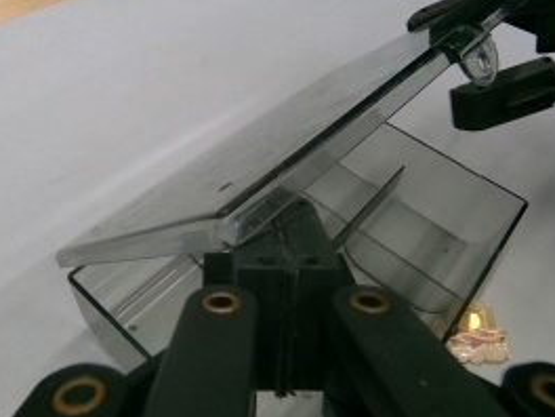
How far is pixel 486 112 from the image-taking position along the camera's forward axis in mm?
213

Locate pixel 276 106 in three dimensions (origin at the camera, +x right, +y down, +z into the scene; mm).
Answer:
(-2, -73, 328)

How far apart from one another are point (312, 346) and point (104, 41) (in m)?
0.347

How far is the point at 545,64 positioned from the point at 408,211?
106 mm

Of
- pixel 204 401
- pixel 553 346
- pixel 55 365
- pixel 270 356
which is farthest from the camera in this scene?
pixel 553 346

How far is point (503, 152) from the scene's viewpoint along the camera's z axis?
33.7 centimetres

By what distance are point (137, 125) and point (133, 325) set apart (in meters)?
0.142

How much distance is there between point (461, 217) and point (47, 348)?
224mm

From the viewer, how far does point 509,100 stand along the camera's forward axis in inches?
8.26

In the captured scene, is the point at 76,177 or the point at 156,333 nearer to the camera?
the point at 156,333

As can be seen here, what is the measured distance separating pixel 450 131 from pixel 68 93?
27.3 centimetres

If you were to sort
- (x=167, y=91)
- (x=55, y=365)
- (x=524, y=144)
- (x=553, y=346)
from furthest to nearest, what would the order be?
(x=524, y=144)
(x=167, y=91)
(x=553, y=346)
(x=55, y=365)

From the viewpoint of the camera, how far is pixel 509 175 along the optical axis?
32.2 centimetres

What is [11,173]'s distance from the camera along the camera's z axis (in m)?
0.248

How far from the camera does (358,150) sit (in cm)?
28.5

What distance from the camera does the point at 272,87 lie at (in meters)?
0.343

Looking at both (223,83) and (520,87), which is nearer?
(520,87)

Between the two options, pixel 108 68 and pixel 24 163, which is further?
pixel 108 68

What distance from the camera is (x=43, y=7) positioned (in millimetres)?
401

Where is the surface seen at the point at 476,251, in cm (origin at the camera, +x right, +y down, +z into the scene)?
(11.1, 2.4, 27.3)

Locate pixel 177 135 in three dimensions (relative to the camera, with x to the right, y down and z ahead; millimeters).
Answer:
(-66, -47, 292)

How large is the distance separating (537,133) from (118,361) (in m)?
0.329

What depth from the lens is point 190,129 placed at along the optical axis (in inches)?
11.73
